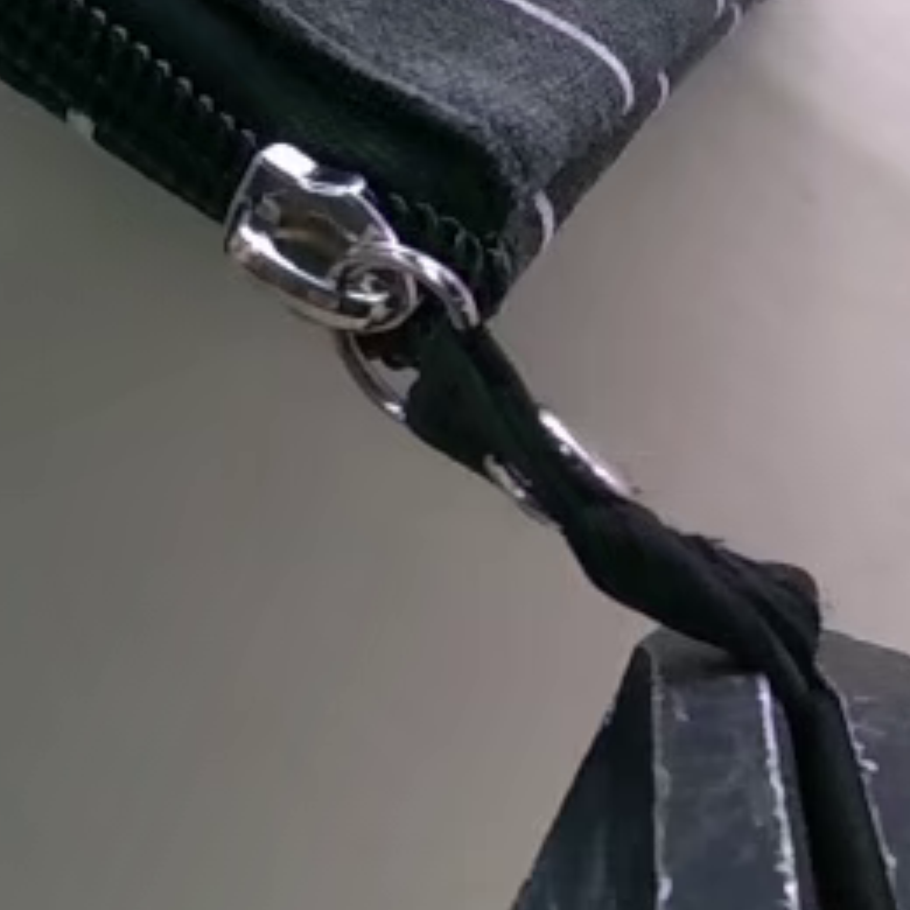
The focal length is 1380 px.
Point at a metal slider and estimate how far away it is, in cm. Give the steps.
Position in the image: (316, 246)
Edges: (246, 179), (410, 310)
Span in pixels = √((410 − 246)² + (310 − 179)²) = 210 px
Physical span ≈ 1.4 cm
Depth = focal length × physical span / span in pixels = 1380 × 1.4 / 210 = 9.2 cm
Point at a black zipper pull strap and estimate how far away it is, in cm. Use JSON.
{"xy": [603, 526], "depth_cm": 8.1}
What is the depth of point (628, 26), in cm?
12.6
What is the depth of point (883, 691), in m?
0.077
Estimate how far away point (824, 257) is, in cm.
17.3
